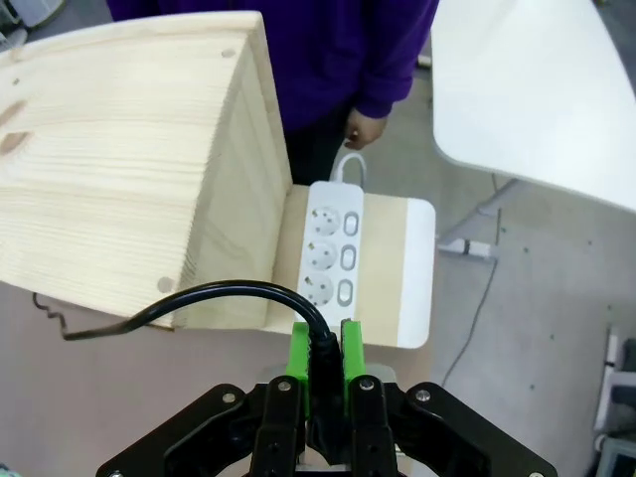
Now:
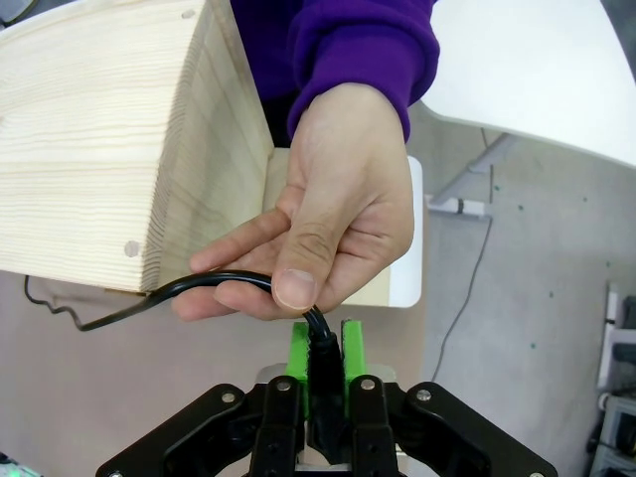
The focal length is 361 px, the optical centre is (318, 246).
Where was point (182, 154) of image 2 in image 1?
[216, 193]
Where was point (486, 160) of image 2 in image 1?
[495, 203]
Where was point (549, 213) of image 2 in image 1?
[553, 255]
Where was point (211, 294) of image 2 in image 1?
moved
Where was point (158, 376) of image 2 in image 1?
[161, 399]
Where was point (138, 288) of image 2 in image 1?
[169, 324]
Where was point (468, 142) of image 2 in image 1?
[477, 183]
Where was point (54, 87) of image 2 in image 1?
[87, 111]
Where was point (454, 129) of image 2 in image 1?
[464, 170]
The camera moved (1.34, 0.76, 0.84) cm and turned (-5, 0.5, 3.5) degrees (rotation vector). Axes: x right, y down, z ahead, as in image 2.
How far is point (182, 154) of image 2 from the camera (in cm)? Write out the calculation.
Same point in image 1: (216, 193)
Lens distortion: too large to triangulate
Estimated depth: about 18.6 cm
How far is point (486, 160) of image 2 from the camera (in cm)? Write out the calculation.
Same point in image 1: (495, 203)
Lens distortion: too large to triangulate
Estimated depth: about 90.0 cm
